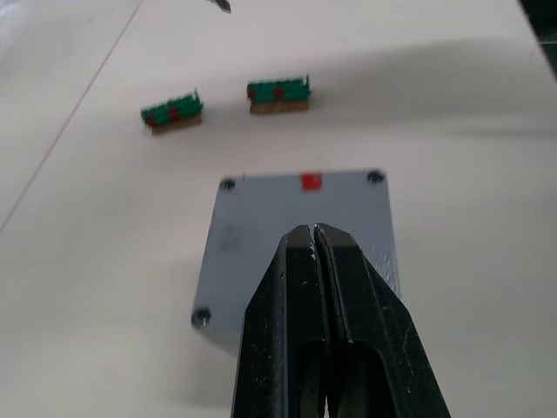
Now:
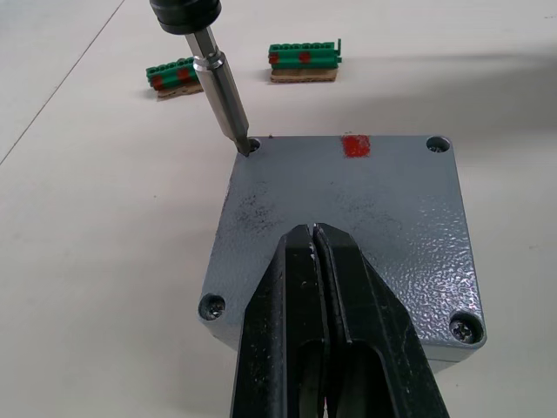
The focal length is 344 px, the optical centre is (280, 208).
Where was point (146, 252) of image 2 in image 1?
[149, 274]
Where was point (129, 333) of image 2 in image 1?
[138, 344]
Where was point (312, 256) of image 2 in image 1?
on the gripper
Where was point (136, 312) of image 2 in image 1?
[143, 326]
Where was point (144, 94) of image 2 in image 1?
[140, 133]
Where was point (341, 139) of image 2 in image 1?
[300, 175]
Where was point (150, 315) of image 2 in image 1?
[155, 328]
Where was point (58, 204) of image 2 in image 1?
[71, 236]
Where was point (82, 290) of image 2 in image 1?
[97, 310]
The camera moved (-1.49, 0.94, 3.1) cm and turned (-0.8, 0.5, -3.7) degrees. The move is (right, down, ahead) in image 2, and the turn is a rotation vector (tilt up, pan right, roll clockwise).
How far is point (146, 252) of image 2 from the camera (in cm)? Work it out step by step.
In image 1: (149, 274)
Lens distortion: small
With the camera's turn undone = (149, 274) rotated by (0.8, -0.5, 3.7) degrees = (142, 261)
Parallax in y = 261 - 252 = 9 px, too small to triangulate
Depth ≈ 17.6 cm
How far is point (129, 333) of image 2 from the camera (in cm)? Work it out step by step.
In image 1: (138, 344)
Lens distortion: small
With the camera's turn undone = (138, 344) rotated by (0.8, -0.5, 3.7) degrees = (127, 329)
Parallax in y = 329 - 333 = -4 px, too small to triangulate
Depth ≈ 15.2 cm
